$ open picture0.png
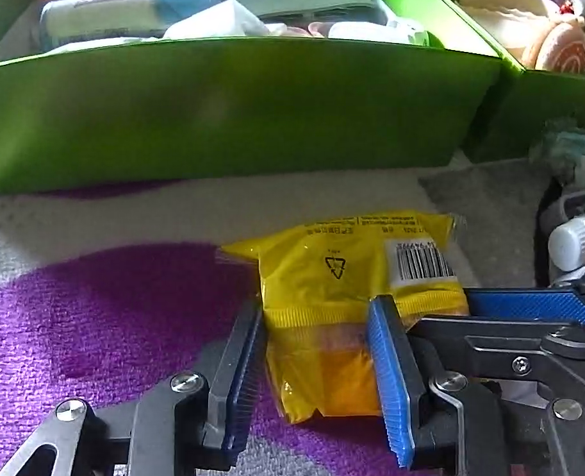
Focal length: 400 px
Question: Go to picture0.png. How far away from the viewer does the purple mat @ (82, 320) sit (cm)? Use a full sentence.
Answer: Along the camera's viewing axis, the purple mat @ (82, 320) is 13.3cm out.

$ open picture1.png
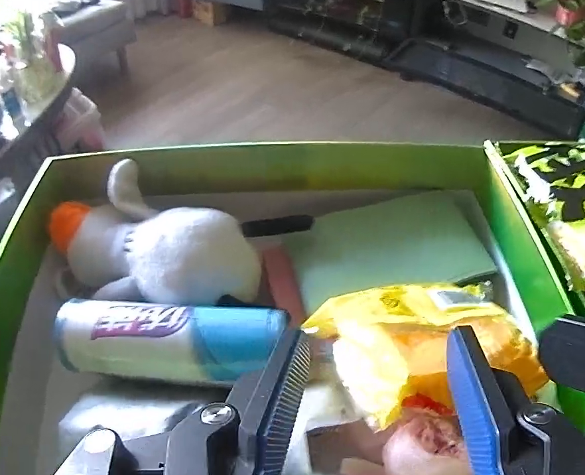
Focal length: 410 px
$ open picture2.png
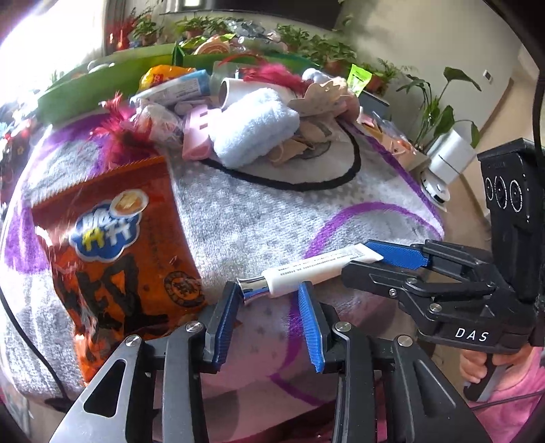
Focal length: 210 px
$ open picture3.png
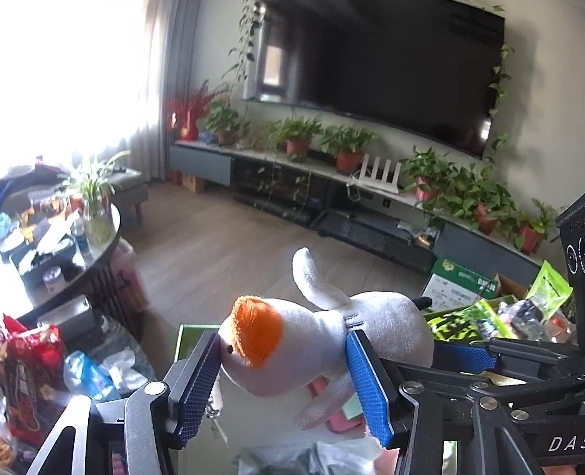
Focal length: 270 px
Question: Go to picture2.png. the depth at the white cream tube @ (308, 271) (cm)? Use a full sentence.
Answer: From where the picture was taken, the white cream tube @ (308, 271) is about 12.8cm away.

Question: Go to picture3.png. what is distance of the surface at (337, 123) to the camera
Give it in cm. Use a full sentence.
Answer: The z-distance from the camera to the surface at (337, 123) is 155.1cm.

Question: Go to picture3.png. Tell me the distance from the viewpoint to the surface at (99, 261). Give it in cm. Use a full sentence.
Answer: Seen from the camera, the surface at (99, 261) lies at a depth of 58.3cm.

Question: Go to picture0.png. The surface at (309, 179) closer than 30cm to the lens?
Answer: yep

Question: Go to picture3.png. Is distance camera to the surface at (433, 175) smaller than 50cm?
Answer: nope

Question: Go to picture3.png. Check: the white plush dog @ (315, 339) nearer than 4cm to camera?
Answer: nope

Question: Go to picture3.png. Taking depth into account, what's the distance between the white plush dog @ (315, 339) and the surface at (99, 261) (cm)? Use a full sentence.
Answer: The direct distance between the white plush dog @ (315, 339) and the surface at (99, 261) works out to 70.7cm.

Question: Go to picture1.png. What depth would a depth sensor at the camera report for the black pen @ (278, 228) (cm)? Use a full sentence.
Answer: Measured from the camera, the black pen @ (278, 228) is 21.4cm away.

